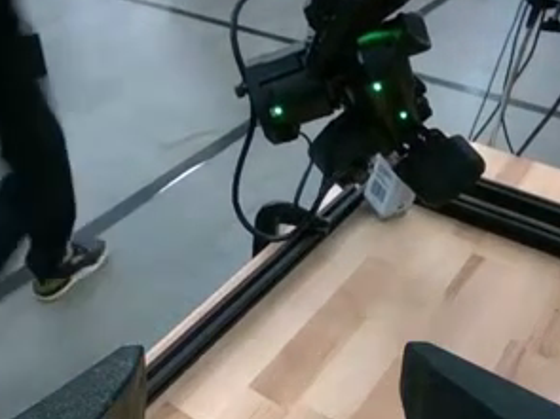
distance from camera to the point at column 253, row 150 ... 253 cm
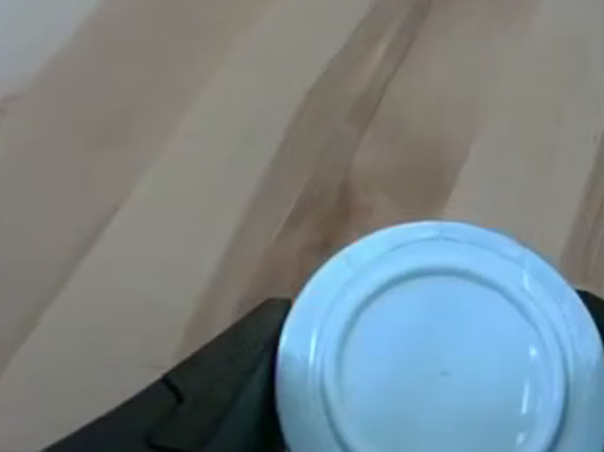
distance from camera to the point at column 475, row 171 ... 22 cm
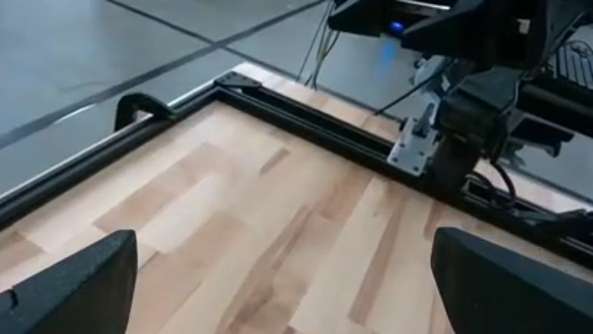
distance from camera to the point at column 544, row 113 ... 104 cm
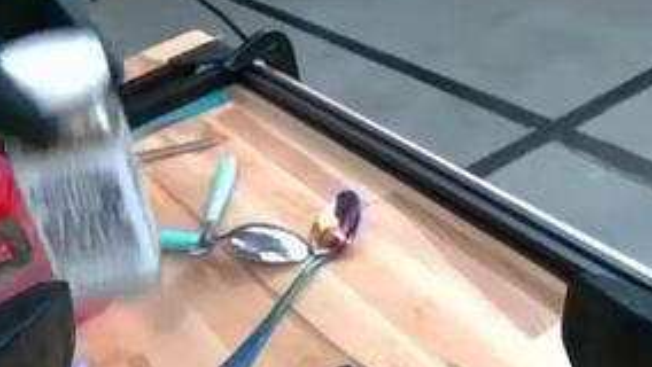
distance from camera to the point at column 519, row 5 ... 296 cm
